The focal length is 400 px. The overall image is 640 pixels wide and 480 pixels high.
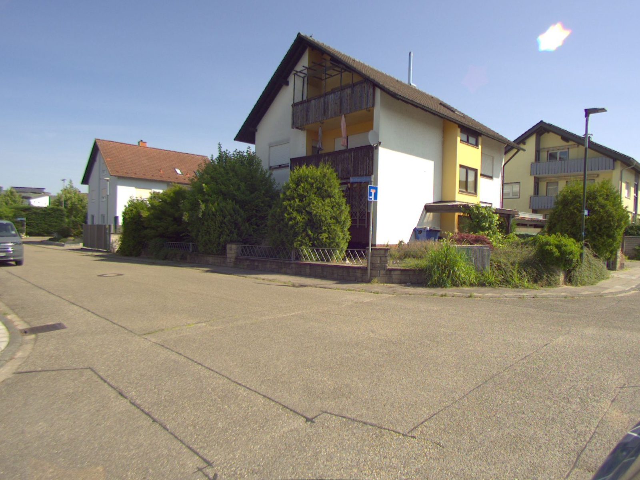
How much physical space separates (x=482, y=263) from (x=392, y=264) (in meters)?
2.98

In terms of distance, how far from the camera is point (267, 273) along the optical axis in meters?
14.5

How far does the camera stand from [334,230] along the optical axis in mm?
14673

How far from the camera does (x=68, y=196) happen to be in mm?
66918

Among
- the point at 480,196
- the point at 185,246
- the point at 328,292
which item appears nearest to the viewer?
the point at 328,292

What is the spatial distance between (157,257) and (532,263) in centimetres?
1835

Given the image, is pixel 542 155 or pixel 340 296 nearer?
pixel 340 296

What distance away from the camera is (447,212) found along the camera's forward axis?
787 inches

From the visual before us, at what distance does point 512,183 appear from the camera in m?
36.1

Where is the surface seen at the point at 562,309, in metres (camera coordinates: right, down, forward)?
(4.83, 1.33, 7.91)

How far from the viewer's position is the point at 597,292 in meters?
10.1

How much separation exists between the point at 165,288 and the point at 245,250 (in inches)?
299

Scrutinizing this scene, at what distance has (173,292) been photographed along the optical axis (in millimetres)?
9433

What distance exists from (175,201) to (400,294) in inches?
695

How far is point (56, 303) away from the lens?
26.3ft

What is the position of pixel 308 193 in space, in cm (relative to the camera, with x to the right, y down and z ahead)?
(-43, -167, 1477)

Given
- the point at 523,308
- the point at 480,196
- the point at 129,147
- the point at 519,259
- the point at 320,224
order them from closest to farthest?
the point at 523,308, the point at 519,259, the point at 320,224, the point at 480,196, the point at 129,147

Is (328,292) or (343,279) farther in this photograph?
(343,279)

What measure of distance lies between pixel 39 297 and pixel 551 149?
38148mm

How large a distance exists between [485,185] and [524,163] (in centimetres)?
1492

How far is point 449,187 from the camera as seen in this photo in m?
19.9

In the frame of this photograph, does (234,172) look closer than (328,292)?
No

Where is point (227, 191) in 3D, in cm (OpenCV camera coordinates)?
(-442, -223, 1895)
